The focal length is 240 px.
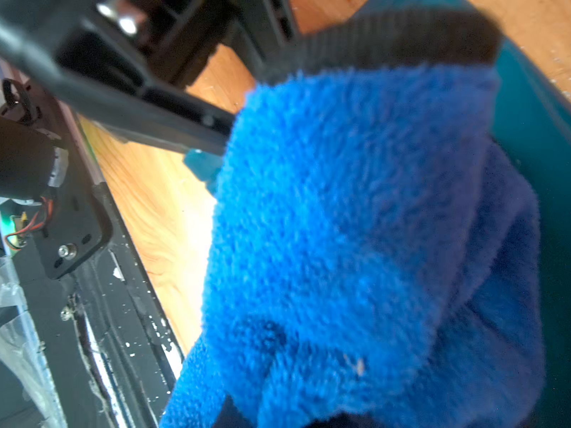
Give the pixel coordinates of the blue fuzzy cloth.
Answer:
[344,223]

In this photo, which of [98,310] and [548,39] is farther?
[98,310]

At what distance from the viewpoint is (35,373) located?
201 mm

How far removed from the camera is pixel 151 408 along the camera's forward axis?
183mm

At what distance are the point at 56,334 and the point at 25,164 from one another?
0.14m

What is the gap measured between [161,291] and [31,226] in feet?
0.48

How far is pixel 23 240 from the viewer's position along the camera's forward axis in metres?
0.22

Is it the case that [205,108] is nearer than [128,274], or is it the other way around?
[205,108]

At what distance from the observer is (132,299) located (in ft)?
0.65

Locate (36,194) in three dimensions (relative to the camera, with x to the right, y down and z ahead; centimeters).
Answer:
(-22.4, -1.7, 20.4)

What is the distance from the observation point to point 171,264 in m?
0.20

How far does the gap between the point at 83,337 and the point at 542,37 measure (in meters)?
0.41

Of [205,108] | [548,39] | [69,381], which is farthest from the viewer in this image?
[69,381]

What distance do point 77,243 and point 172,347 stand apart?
0.406 feet

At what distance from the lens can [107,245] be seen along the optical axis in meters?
0.21

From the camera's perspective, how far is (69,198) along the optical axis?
213 millimetres

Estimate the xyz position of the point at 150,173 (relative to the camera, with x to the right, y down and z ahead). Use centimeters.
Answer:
(-12.3, -3.4, 21.1)

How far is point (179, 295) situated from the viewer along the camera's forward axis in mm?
191
